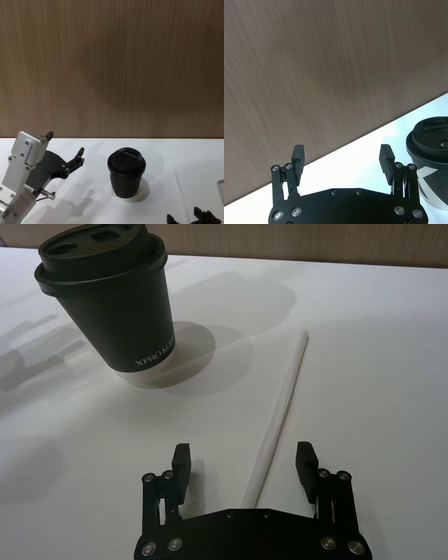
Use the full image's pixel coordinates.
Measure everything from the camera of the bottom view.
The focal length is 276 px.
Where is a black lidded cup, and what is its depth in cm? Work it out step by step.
Position in the image: (113, 300)
Edges: (60, 303), (167, 292)
Size in the image = √((167 - 60)² + (303 - 292)²) = 108 px
Real size ≈ 7.2 cm
Distance = focal length × real size / size in the image = 276 × 7.2 / 108 = 18.4 cm
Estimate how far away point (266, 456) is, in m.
0.18
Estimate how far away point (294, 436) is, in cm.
19.1
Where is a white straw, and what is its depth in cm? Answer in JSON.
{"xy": [282, 407], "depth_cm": 20.9}
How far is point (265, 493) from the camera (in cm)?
16.8
